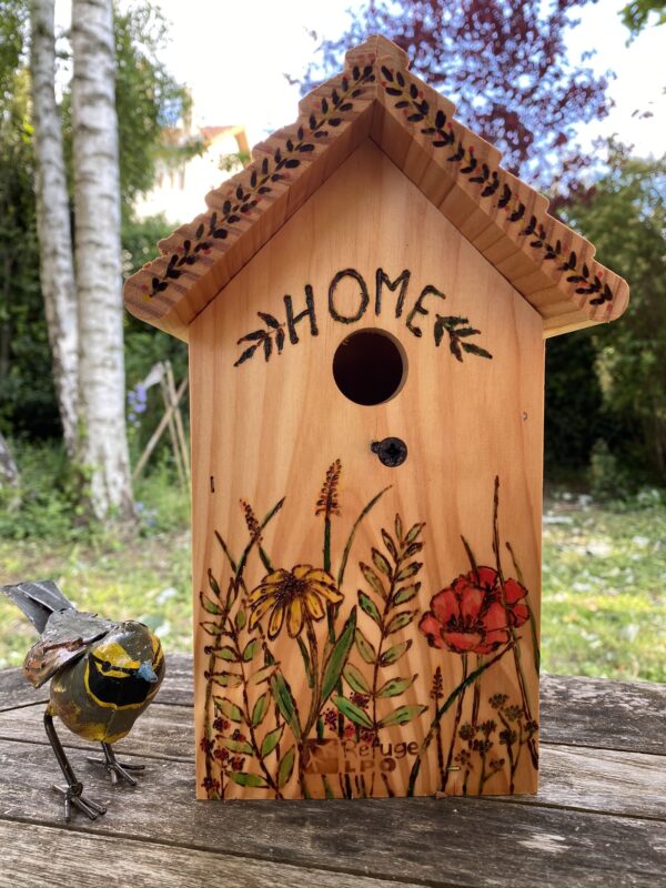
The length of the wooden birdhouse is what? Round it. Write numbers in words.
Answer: Twenty-seven centimetres.
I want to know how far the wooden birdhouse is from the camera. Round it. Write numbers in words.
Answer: Thirty-two centimetres.
